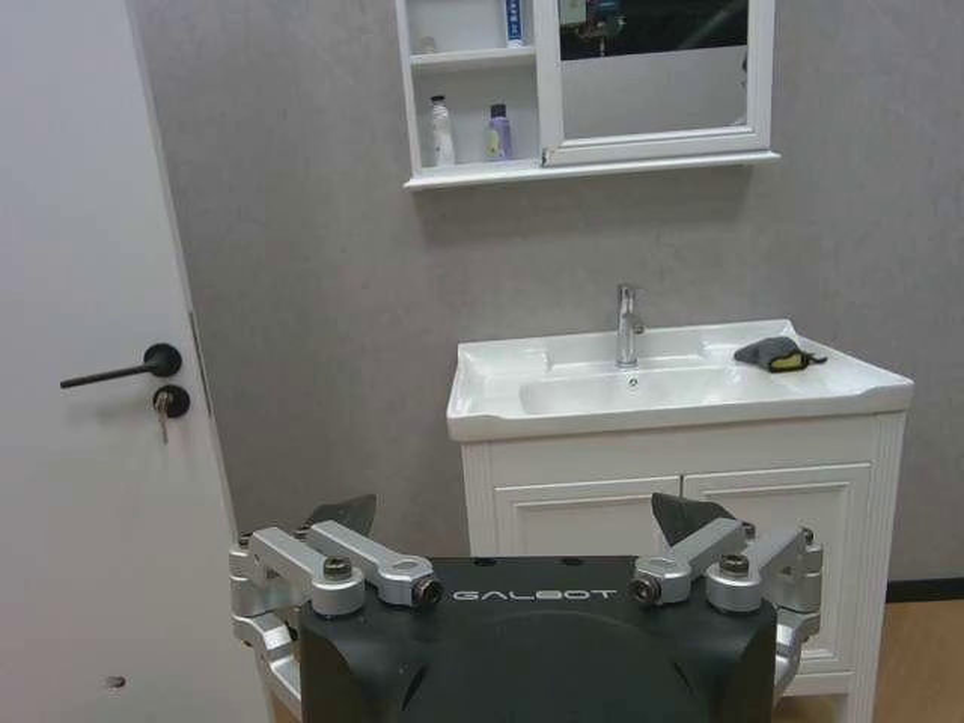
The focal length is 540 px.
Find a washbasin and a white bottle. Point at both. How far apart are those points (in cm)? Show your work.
Washbasin: at (550, 384), depth ≈ 123.0 cm
White bottle: at (440, 113), depth ≈ 113.9 cm
Gap across the image ≈ 62.5 cm
Depth gap = 123.0 - 113.9 = 9.1 cm
Straight-line distance = sqrt(gap across the image^2 + depth gap^2) = sqrt(62.5^2 + 9.1^2) = 63.2 cm
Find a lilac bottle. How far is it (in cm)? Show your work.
Location: (500, 131)
Opposite edges: (500, 104), (500, 160)
Apparent size = 160 - 104 = 56 px
Real size ≈ 11.6 cm
Depth = focal length * real size / apparent size = 540 * 11.6 / 56 = 111.9 cm
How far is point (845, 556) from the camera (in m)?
0.998
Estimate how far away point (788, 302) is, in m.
1.287
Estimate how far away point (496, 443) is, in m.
0.956
